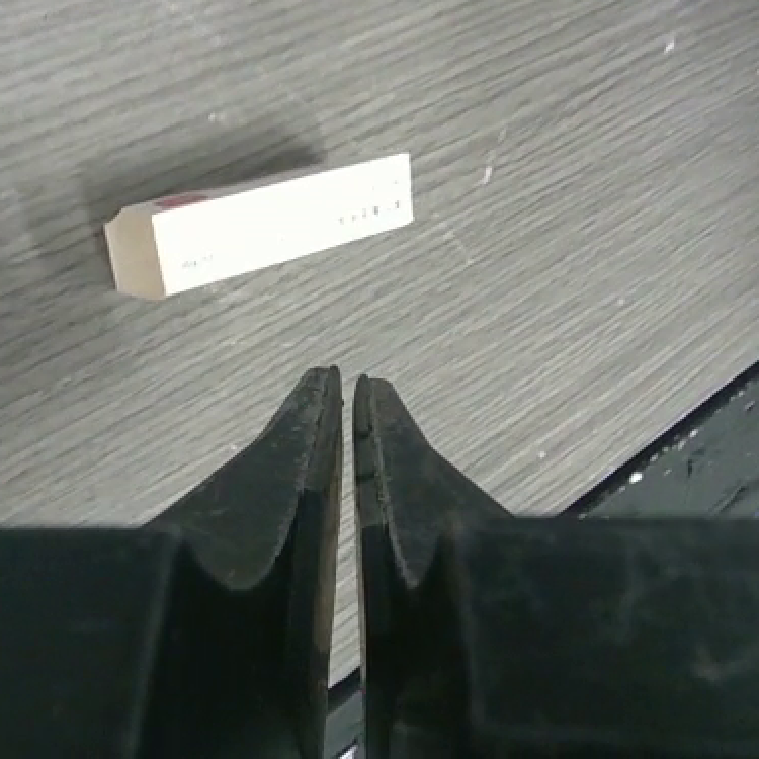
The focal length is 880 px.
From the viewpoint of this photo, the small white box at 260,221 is 157 mm away.
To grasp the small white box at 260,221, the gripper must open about 15 mm.
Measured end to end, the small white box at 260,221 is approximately 61 mm.
